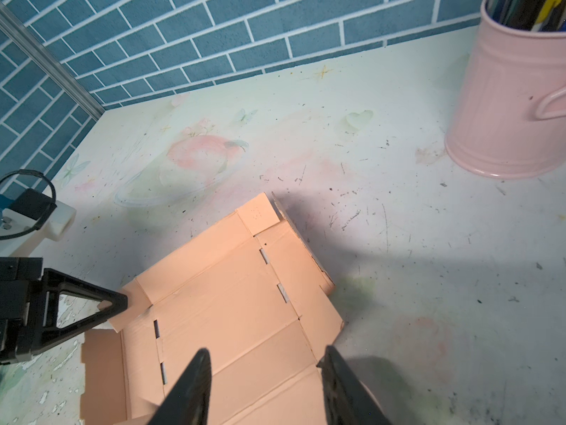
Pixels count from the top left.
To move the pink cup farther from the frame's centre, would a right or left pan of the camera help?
left
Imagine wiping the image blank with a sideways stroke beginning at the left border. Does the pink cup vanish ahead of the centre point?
no
